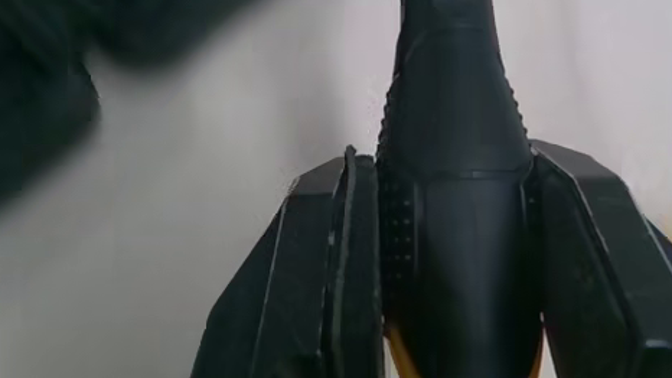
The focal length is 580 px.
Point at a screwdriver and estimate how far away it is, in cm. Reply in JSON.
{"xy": [456, 214], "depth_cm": 7.6}
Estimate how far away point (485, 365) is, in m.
0.073
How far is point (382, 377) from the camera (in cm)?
6.4
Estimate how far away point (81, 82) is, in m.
0.163
